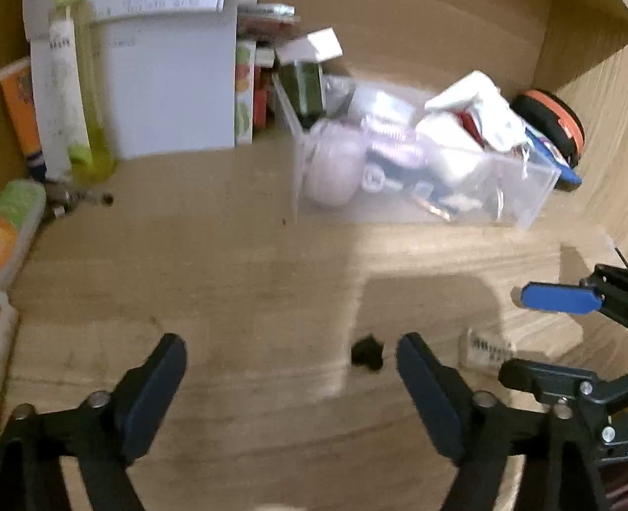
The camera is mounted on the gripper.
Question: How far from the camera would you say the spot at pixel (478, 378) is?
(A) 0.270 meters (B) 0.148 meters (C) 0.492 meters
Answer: (B)

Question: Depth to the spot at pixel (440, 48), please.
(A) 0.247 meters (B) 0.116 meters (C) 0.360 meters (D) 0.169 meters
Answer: (C)

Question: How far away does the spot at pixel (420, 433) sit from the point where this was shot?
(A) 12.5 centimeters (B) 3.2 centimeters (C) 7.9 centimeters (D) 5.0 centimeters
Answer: (A)

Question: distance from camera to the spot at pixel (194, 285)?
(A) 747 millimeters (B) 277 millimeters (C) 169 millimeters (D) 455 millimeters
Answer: (C)

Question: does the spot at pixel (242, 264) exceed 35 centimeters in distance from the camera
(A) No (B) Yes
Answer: (A)

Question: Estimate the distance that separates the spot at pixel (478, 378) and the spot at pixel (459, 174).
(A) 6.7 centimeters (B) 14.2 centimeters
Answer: (B)

